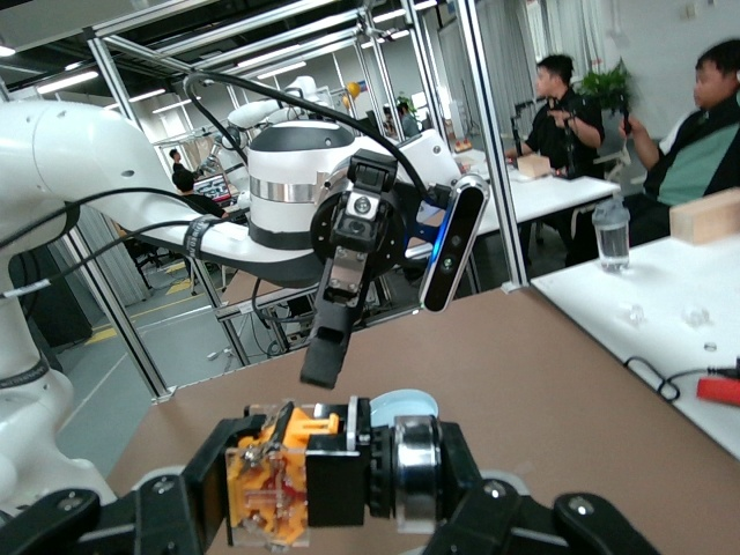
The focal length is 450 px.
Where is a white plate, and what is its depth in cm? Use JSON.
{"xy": [401, 401], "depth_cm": 98.2}
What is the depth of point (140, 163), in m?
0.458
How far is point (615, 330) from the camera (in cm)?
102.6
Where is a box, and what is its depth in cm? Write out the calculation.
Position in the image: (710, 219)
Opposite edges: (701, 199), (714, 240)
Apparent size = √((714 - 701)² + (240 - 199)²) = 43 px
Physical size ≈ 12.7 cm
Distance from the camera = focal length · physical size / apparent size = 450 · 12.7 / 43 = 132.9 cm
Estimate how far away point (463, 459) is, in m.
0.128
